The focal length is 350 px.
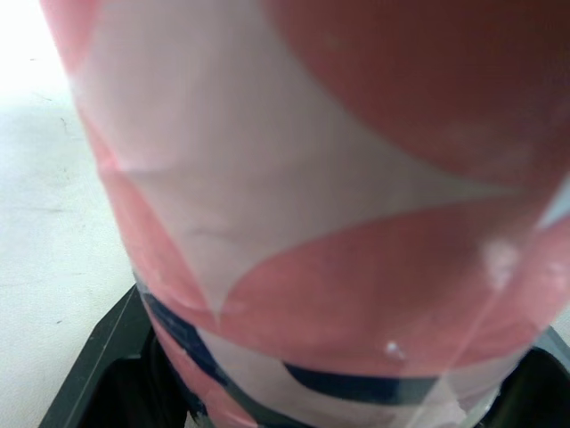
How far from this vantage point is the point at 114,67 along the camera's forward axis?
0.239 ft

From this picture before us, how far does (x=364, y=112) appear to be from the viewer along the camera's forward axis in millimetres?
62

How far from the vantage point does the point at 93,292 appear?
100 millimetres

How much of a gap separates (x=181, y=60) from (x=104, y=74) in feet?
0.078

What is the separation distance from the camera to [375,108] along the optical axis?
0.204 ft

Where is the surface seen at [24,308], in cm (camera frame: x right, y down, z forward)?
(-7.1, 2.7, 9.4)

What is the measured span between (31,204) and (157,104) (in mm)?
81

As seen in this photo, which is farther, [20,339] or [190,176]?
[20,339]

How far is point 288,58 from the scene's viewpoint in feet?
0.201

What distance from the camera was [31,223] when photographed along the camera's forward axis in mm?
113

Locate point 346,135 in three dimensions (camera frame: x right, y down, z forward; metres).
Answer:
(0.011, -0.013, 0.062)

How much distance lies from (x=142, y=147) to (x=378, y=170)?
0.156ft

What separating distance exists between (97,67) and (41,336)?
0.227 ft

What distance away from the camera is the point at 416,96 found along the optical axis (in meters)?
0.060

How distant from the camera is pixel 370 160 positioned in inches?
2.45

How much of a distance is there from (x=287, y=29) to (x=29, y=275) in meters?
0.099

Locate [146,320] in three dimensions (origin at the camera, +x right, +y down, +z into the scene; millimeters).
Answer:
(-27, 21, 67)

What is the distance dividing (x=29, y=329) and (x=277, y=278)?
8.0 cm

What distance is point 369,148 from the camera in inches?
2.47

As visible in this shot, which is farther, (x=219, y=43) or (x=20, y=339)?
(x=20, y=339)

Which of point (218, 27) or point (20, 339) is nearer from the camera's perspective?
point (218, 27)
